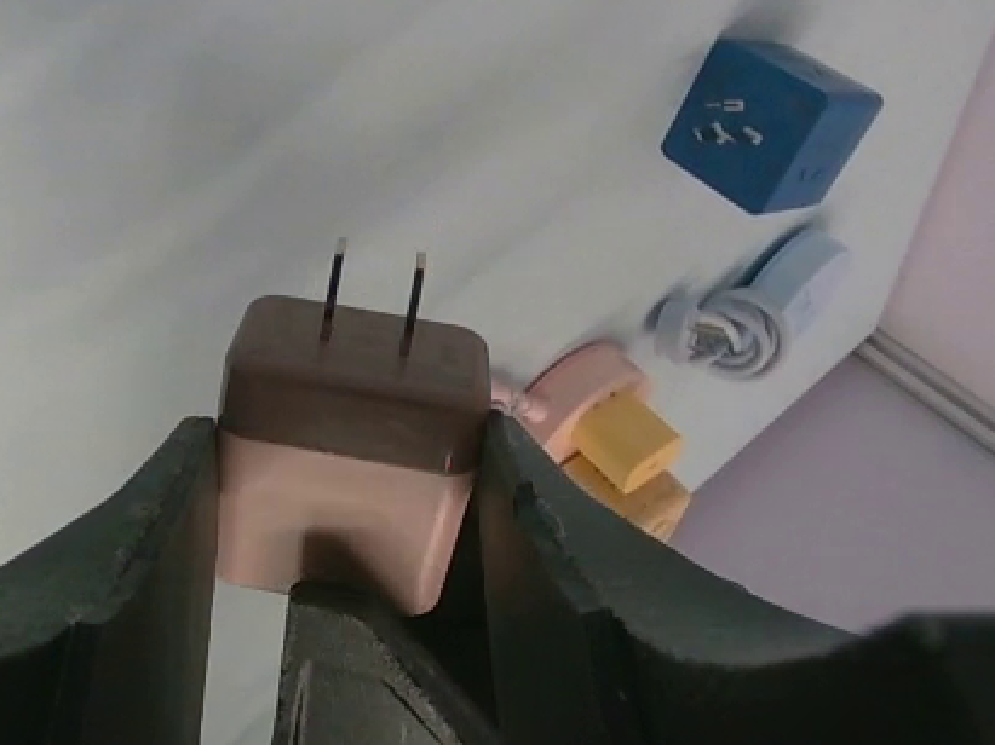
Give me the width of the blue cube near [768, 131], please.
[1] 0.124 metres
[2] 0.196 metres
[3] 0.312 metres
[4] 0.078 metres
[4] 0.078 metres
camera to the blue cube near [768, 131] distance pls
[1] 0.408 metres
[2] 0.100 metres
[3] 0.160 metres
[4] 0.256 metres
[1] 0.408 metres
